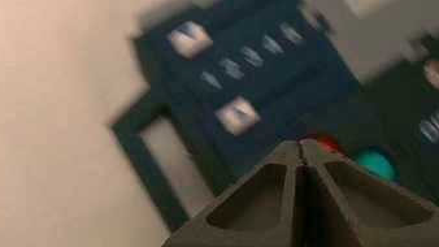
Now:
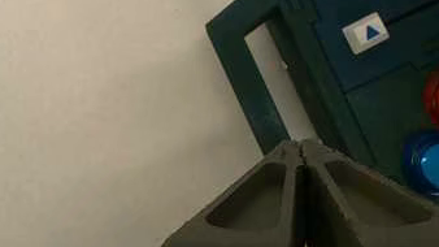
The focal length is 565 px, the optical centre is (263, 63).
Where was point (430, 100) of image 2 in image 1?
hidden
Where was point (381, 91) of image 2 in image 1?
[258, 162]
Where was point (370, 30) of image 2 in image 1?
[240, 113]
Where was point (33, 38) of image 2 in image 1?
out of view
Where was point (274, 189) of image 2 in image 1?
on the gripper
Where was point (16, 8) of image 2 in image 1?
out of view
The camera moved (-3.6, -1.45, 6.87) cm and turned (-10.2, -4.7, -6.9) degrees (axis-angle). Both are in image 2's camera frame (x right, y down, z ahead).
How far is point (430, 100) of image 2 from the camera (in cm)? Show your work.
Match in image 1: hidden, so can't triangulate
Estimated depth ≈ 27.2 cm
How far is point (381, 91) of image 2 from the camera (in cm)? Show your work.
Match in image 1: (258, 162)
Lens distortion: small
With the camera's turn undone = (258, 162) rotated by (10.2, 4.7, 6.9) degrees = (298, 62)
Shift in x = 298 - 381 = -83 px
Pixels from centre = 298 - 263 = 35 px
Depth = (focal length × move right - pixels from centre × move ahead) / shift = (565 × (-3.6) - 35 × 6.87) / (-83) = (-2034 - 240.45) / (-83) = -2274.45 / (-83) = 27.4 cm
